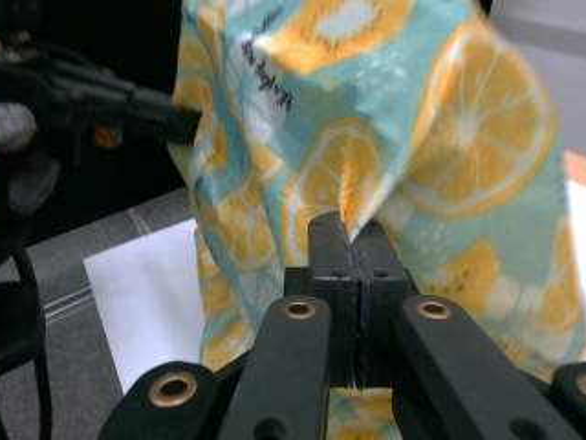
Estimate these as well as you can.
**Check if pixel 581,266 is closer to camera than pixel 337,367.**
no

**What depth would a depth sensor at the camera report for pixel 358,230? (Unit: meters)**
Maybe 0.100 metres.

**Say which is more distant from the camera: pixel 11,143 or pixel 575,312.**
That's pixel 11,143.

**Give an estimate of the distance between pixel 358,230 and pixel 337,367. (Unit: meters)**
That's roughly 0.035 metres.

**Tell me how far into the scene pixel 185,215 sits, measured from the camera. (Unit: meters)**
Pixel 185,215 sits about 1.488 metres away.

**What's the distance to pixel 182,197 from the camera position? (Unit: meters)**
Somewhere near 1.570 metres.

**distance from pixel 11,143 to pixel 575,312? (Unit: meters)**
About 0.270 metres apart.

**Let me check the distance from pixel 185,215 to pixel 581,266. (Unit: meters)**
I get 1.319 metres.

